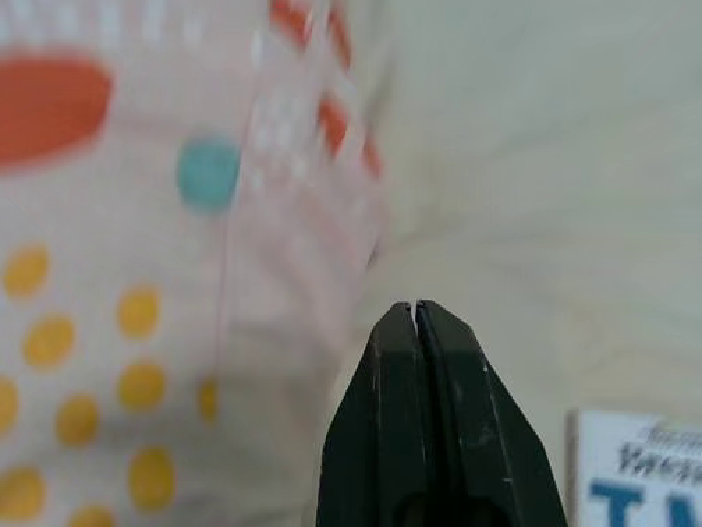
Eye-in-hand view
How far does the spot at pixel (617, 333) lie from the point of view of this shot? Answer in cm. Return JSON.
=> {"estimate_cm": 32.0}
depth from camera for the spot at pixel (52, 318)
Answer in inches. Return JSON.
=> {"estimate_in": 6.5}
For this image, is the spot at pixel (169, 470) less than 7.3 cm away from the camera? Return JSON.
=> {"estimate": false}
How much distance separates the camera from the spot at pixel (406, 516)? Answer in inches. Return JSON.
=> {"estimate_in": 2.6}
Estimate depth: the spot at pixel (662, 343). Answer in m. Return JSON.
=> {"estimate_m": 0.317}
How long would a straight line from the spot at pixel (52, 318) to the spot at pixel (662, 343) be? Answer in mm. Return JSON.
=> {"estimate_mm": 305}
